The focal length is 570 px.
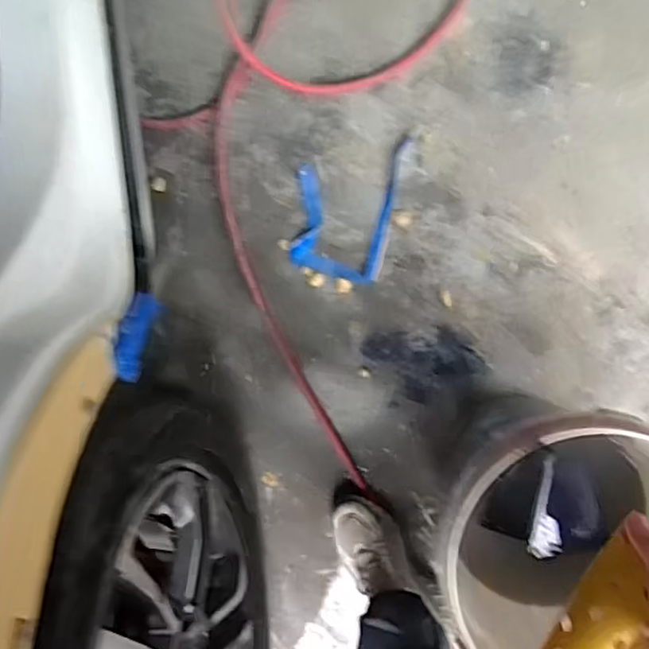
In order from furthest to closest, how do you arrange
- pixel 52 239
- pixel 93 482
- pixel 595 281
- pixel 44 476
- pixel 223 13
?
pixel 595 281 → pixel 223 13 → pixel 52 239 → pixel 93 482 → pixel 44 476

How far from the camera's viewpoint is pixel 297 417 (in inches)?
38.00

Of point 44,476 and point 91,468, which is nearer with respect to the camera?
point 44,476

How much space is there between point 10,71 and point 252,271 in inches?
17.38

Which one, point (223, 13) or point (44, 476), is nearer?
point (44, 476)

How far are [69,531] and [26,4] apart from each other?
55.8 cm

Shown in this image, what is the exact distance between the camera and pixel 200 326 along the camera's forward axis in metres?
0.97

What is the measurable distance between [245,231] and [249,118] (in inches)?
7.25

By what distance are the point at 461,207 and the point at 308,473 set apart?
1.649 feet

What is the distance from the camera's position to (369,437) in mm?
950

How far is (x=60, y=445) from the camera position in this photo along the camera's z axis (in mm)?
397

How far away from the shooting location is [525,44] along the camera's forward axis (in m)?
0.90

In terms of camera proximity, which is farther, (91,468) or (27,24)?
(27,24)

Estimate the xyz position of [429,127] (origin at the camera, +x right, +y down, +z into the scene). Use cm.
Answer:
(17.1, -31.9, 93.1)

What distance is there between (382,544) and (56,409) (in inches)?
24.11

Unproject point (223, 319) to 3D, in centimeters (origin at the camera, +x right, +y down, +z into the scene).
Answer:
(-16.9, -0.9, 96.8)

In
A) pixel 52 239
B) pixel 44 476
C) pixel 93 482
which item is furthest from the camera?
pixel 52 239

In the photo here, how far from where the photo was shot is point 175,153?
3.187 feet

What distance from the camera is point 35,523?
0.36 m

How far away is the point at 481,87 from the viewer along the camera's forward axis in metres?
0.92

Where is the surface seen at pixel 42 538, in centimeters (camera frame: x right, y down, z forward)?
(-17.5, 13.3, 35.7)

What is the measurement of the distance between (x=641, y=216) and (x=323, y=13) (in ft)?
1.95

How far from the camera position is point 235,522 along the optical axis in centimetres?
85.7
